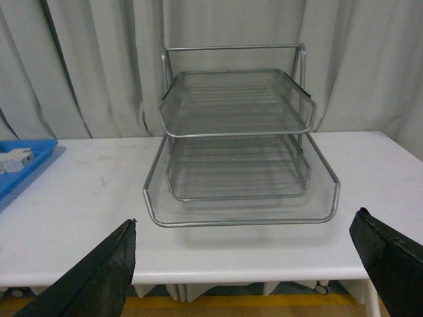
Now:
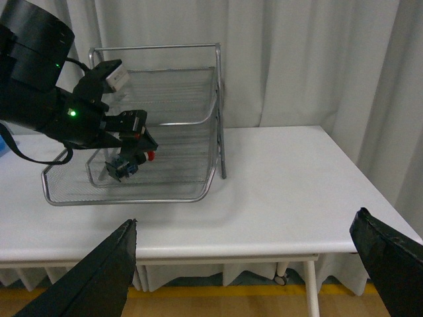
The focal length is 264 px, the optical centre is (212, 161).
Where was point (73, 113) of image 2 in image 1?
moved
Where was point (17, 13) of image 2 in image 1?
moved
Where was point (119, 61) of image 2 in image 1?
moved
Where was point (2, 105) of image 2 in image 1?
moved
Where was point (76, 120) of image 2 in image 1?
moved
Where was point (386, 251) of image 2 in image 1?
on the gripper
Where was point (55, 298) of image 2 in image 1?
on the gripper
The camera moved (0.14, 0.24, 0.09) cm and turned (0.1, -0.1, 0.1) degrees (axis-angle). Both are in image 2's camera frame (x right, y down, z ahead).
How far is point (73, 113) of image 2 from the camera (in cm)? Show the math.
Same point in image 1: it moved, so can't triangulate
Depth ≈ 29.5 cm
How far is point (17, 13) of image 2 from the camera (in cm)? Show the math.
Same point in image 1: it moved, so can't triangulate
Depth ≈ 23.6 cm
